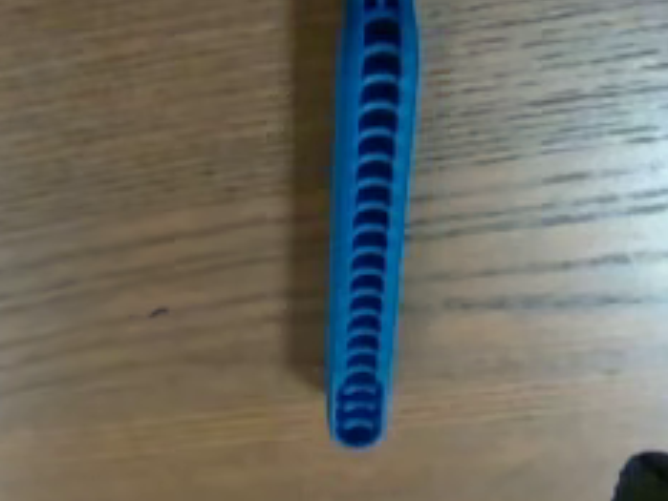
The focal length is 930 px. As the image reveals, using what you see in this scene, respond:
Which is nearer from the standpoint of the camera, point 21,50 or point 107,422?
point 21,50

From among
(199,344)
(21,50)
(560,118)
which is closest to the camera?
(21,50)

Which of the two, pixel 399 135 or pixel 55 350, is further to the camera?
pixel 55 350

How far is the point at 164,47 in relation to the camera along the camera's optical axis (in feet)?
0.440

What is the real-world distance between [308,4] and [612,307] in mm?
84

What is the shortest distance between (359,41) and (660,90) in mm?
51

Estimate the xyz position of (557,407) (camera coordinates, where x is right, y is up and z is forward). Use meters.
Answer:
(0.043, -0.031, 0.196)

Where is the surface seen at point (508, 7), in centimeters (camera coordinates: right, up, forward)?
(2.5, 3.5, 13.8)

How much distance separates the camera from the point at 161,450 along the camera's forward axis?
190 mm

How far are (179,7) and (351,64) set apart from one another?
0.026m

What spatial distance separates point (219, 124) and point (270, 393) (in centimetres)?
6.2

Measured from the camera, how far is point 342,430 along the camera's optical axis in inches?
6.94

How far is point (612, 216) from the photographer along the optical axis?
166mm

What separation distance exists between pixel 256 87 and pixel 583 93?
5.0 cm

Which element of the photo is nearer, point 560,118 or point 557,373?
point 560,118

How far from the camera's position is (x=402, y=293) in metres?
0.171

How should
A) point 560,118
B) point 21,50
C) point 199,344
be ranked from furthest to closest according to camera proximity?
point 199,344
point 560,118
point 21,50

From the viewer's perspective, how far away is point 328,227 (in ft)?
0.523

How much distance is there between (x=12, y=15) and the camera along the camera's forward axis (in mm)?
127

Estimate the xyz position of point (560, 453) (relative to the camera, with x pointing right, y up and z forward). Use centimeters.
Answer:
(4.5, -4.1, 20.5)

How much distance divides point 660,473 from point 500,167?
0.229ft

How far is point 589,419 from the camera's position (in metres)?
0.199

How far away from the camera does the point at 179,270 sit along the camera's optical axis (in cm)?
16.1
